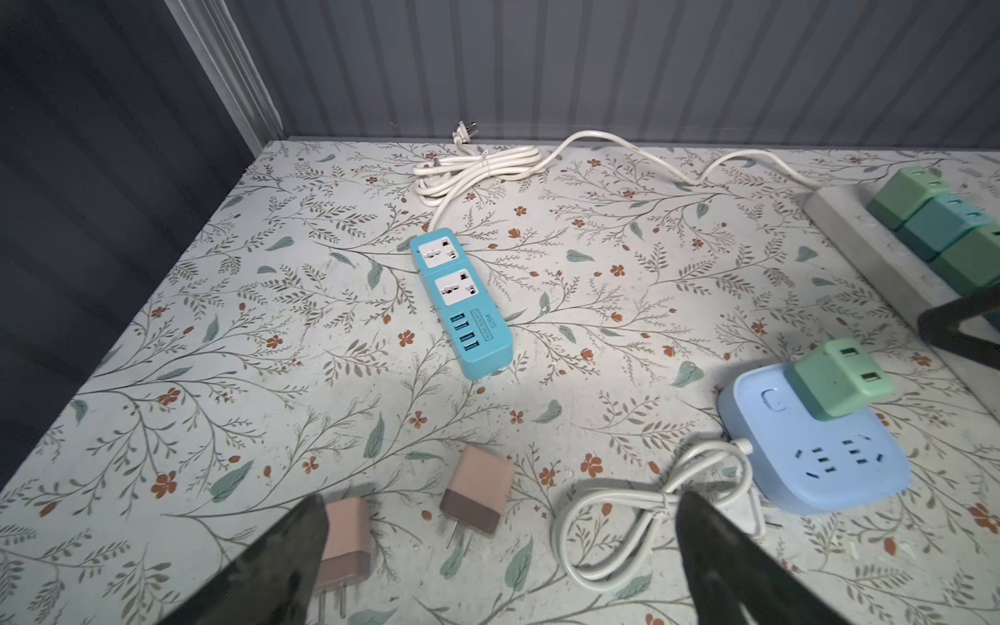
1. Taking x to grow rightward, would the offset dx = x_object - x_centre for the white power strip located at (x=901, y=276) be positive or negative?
positive
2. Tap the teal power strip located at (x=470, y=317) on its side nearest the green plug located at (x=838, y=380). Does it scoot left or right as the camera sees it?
left
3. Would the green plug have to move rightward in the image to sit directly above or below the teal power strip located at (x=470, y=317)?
no
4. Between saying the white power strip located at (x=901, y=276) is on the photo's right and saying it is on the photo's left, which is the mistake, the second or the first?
the second
